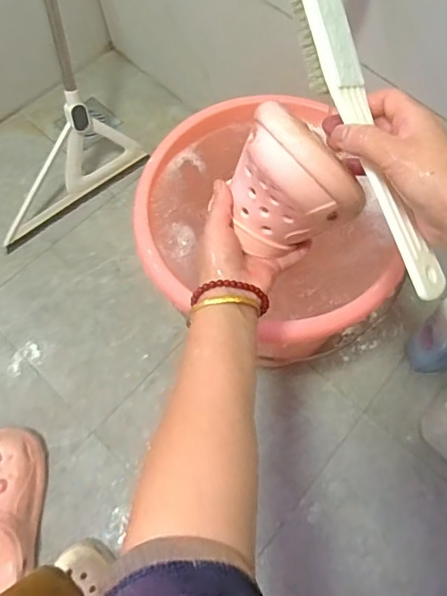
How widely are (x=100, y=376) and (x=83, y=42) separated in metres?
0.734

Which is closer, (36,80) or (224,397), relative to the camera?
(224,397)

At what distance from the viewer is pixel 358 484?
832mm

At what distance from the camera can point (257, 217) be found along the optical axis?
457 millimetres

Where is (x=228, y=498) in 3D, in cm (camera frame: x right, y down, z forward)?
(0.6, 11.3, 32.4)

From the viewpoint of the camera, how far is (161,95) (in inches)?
45.22

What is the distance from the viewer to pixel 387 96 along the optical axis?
0.336 metres

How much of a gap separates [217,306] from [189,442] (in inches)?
4.48

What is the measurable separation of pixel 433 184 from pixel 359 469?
646 millimetres

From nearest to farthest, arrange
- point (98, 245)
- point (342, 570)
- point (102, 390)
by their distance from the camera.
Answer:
1. point (342, 570)
2. point (102, 390)
3. point (98, 245)

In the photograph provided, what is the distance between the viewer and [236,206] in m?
0.463

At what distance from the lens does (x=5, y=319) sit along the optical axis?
0.946 meters

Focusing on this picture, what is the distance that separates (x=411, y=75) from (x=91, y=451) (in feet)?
2.376

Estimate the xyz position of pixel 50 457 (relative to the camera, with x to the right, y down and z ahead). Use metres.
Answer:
(-0.254, 0.232, 0.877)

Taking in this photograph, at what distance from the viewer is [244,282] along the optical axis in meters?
0.425

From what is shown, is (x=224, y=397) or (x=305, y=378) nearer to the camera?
(x=224, y=397)

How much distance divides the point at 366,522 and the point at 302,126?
666 millimetres

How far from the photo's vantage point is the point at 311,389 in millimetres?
873

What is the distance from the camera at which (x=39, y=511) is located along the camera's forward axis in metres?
0.834

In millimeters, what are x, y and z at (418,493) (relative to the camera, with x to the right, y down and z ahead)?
(307, 297, 826)

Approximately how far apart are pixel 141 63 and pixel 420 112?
94.8 cm

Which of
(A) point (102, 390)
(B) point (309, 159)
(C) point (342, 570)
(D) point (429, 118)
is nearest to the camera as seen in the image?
(D) point (429, 118)

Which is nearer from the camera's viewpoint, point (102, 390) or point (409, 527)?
point (409, 527)
